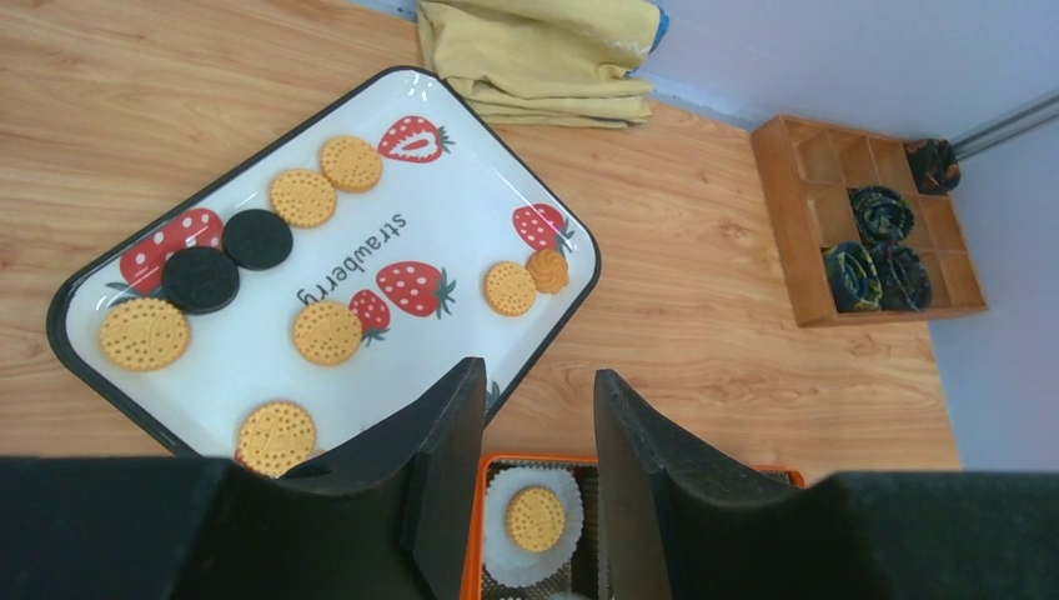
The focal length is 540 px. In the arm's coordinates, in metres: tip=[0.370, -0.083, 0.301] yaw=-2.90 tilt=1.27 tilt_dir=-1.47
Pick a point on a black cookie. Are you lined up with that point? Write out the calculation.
Black cookie: at (255, 238)
Where the gripper would land if it went straight down: (371, 454)
Error right in the image: about -0.104 m
Error up in the image: about 0.144 m
Image right, in the arm's axes = (cos(yaw), sin(yaw)) = (cos(-2.90), sin(-2.90)) = (-0.971, -0.239)
Image up, in the arm's axes = (-sin(yaw), cos(yaw)) = (0.239, -0.971)
Move = error right * image right + error up * image up = -0.104 * (-0.971, -0.239) + 0.144 * (0.239, -0.971) = (0.135, -0.115) m
New position = tip + move = (0.370, -0.083) + (0.135, -0.115) = (0.505, -0.198) m
Distance to move = sqrt(0.135^2 + (-0.115)^2) = 0.177 m
Lined up (within 0.02 m)? 0.177 >= 0.02, so no
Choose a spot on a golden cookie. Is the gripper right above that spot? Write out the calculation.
Golden cookie: at (145, 330)
Where the gripper would land if it went straight down: (371, 454)
Error right in the image: about -0.154 m
Error up in the image: about 0.067 m
Image right, in the arm's axes = (cos(yaw), sin(yaw)) = (cos(-2.90), sin(-2.90)) = (-0.971, -0.239)
Image up, in the arm's axes = (-sin(yaw), cos(yaw)) = (0.239, -0.971)
Move = error right * image right + error up * image up = -0.154 * (-0.971, -0.239) + 0.067 * (0.239, -0.971) = (0.166, -0.028) m
New position = tip + move = (0.370, -0.083) + (0.166, -0.028) = (0.536, -0.111) m
Distance to move = sqrt(0.166^2 + (-0.028)^2) = 0.168 m
Lined up (within 0.02 m)? 0.168 >= 0.02, so no
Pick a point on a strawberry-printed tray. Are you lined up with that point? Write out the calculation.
Strawberry-printed tray: at (457, 213)
Where the gripper would land if it went straight down: (371, 454)
Error right in the image: about 0.046 m
Error up in the image: about 0.209 m
Image right, in the arm's axes = (cos(yaw), sin(yaw)) = (cos(-2.90), sin(-2.90)) = (-0.971, -0.239)
Image up, in the arm's axes = (-sin(yaw), cos(yaw)) = (0.239, -0.971)
Move = error right * image right + error up * image up = 0.046 * (-0.971, -0.239) + 0.209 * (0.239, -0.971) = (0.005, -0.214) m
New position = tip + move = (0.370, -0.083) + (0.005, -0.214) = (0.375, -0.297) m
Distance to move = sqrt(0.005^2 + (-0.214)^2) = 0.214 m
Lined up (within 0.02 m)? 0.214 >= 0.02, so no
